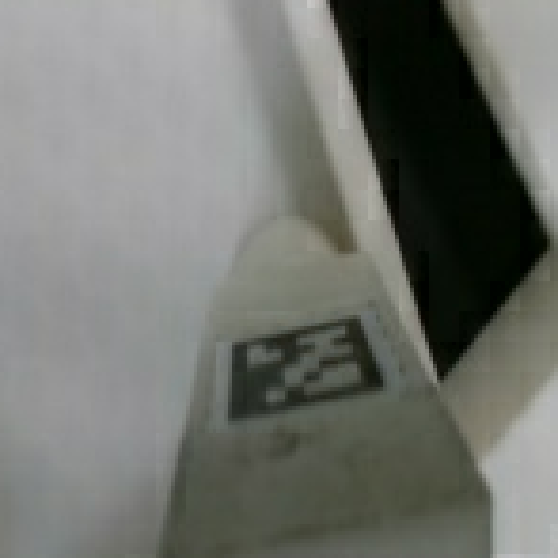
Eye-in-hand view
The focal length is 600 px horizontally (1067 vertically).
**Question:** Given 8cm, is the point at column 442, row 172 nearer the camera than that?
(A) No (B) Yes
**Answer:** (A)

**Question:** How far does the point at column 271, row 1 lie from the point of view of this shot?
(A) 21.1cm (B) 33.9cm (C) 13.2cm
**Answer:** (C)

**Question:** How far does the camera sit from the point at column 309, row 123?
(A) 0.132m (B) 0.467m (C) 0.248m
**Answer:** (A)

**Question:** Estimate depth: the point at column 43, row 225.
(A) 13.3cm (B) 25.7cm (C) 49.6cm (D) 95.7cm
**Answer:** (A)

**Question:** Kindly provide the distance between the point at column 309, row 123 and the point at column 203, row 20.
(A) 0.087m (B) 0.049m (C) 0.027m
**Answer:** (C)

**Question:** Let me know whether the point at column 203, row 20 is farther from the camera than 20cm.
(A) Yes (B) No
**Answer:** (B)

